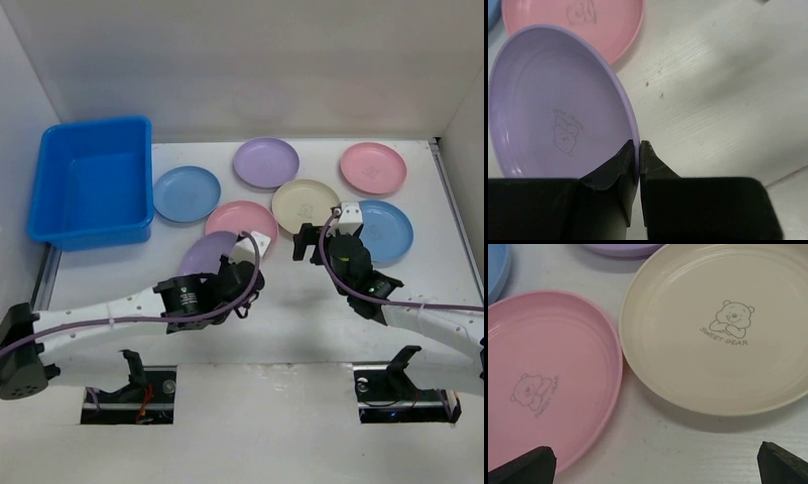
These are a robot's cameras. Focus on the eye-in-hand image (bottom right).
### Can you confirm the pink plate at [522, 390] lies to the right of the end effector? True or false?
False.

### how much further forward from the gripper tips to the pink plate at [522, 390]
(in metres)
0.151 metres.

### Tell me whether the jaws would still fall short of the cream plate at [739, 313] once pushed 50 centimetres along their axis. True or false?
False.

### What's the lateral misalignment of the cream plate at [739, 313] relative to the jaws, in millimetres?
Right: 71 millimetres.

